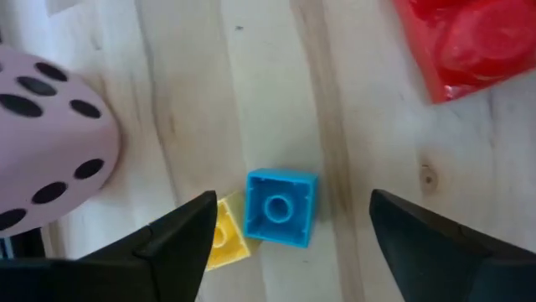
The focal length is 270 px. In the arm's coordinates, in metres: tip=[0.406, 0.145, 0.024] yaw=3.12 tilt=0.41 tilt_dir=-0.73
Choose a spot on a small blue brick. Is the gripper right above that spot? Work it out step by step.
Small blue brick: pixel (280, 208)
Where the gripper would land: (303, 192)
Offset right in the image ≈ -0.012 m
Offset up in the image ≈ -0.008 m
Image right, in the arm's axes = (cos(yaw), sin(yaw)) = (cos(3.12), sin(3.12)) = (-1.000, 0.022)
Image up, in the arm's axes = (-sin(yaw), cos(yaw)) = (-0.022, -1.000)
Move = offset right × image right + offset up × image up = -0.012 × (-1.000, 0.022) + (-0.008) × (-0.022, -1.000) = (0.012, 0.008) m
Goal = tip + move = (0.406, 0.145) + (0.012, 0.008) = (0.418, 0.153) m
Length of the move = √(0.012² + 0.008²) = 0.014 m
Lined up (within 0.02 m)? 0.014 < 0.02, so yes
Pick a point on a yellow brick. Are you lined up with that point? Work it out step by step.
Yellow brick: pixel (224, 236)
Where the gripper would land: (303, 192)
Offset right in the image ≈ -0.040 m
Offset up in the image ≈ -0.025 m
Image right, in the arm's axes = (cos(yaw), sin(yaw)) = (cos(3.12), sin(3.12)) = (-1.000, 0.022)
Image up, in the arm's axes = (-sin(yaw), cos(yaw)) = (-0.022, -1.000)
Move = offset right × image right + offset up × image up = -0.040 × (-1.000, 0.022) + (-0.025) × (-0.022, -1.000) = (0.041, 0.024) m
Goal = tip + move = (0.406, 0.145) + (0.041, 0.024) = (0.447, 0.169) m
Length of the move = √(0.041² + 0.024²) = 0.048 m
Lined up (within 0.02 m)? 0.048 ≥ 0.02, so no
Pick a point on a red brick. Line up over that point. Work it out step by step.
Red brick: pixel (469, 42)
Where the gripper would land: (303, 192)
Offset right in the image ≈ 0.061 m
Offset up in the image ≈ 0.059 m
Image right, in the arm's axes = (cos(yaw), sin(yaw)) = (cos(3.12), sin(3.12)) = (-1.000, 0.022)
Image up, in the arm's axes = (-sin(yaw), cos(yaw)) = (-0.022, -1.000)
Move = offset right × image right + offset up × image up = 0.061 × (-1.000, 0.022) + 0.059 × (-0.022, -1.000) = (-0.062, -0.058) m
Goal = tip + move = (0.406, 0.145) + (-0.062, -0.058) = (0.344, 0.087) m
Length of the move = √((-0.062)² + (-0.058)²) = 0.085 m
Already lined up (within 0.02 m)? 0.085 ≥ 0.02, so no
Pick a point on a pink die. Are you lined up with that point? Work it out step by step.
Pink die: pixel (46, 151)
Where the gripper would land: (303, 192)
Offset right in the image ≈ -0.118 m
Offset up in the image ≈ 0.018 m
Image right, in the arm's axes = (cos(yaw), sin(yaw)) = (cos(3.12), sin(3.12)) = (-1.000, 0.022)
Image up, in the arm's axes = (-sin(yaw), cos(yaw)) = (-0.022, -1.000)
Move = offset right × image right + offset up × image up = -0.118 × (-1.000, 0.022) + 0.018 × (-0.022, -1.000) = (0.118, -0.021) m
Goal = tip + move = (0.406, 0.145) + (0.118, -0.021) = (0.524, 0.124) m
Length of the move = √(0.118² + (-0.021)²) = 0.120 m
Lined up (within 0.02 m)? 0.120 ≥ 0.02, so no
